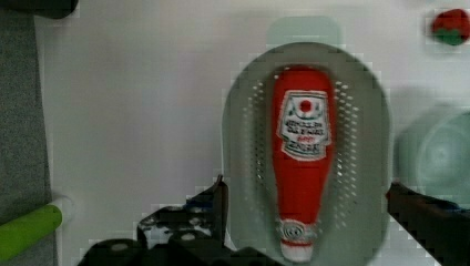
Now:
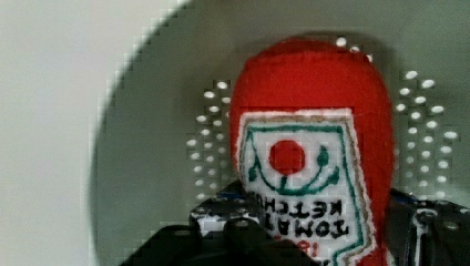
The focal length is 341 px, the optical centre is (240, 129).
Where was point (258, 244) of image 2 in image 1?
on the gripper
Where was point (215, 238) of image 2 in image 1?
on the gripper
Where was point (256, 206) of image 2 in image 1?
on the gripper
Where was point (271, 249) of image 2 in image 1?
on the gripper
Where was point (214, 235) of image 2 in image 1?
on the gripper
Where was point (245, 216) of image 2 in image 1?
on the gripper
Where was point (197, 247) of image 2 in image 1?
on the gripper
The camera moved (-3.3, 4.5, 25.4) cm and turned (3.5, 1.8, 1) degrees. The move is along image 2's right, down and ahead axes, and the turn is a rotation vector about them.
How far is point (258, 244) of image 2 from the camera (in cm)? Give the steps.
Match in image 1: it moves with the camera, so can't triangulate
Depth by eye ≈ 9.4 cm
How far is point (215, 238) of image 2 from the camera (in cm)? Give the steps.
Match in image 1: it moves with the camera, so can't triangulate
Depth by eye ≈ 10.9 cm
